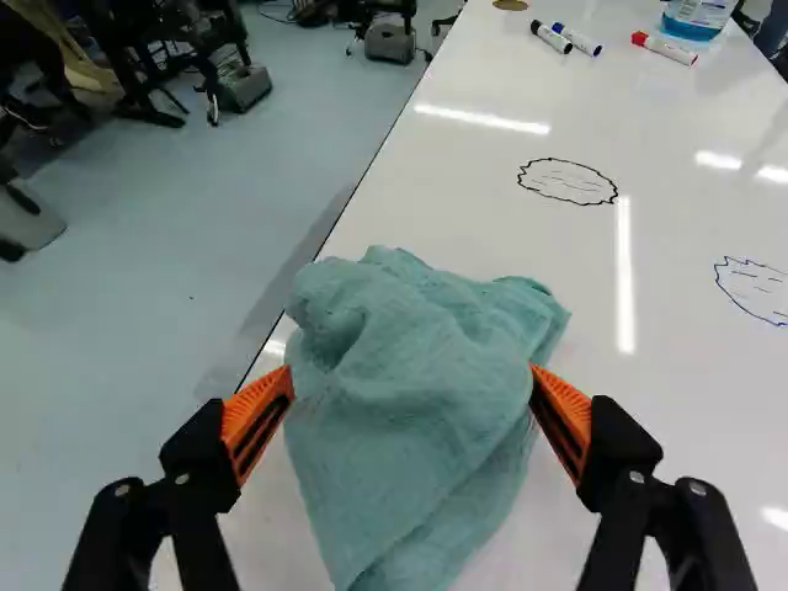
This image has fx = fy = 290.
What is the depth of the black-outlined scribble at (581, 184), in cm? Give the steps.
Actual size ≈ 10.5 cm
Edge pixels: (519, 170), (616, 193)
Size in the image = √((616 − 519)² + (193 − 170)²) = 100 px
Distance from the camera = focal length × actual size / size in the image = 290 × 10.5 / 100 = 30.4 cm
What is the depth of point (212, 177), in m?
1.544
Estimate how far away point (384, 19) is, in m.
2.297
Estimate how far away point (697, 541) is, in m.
0.084
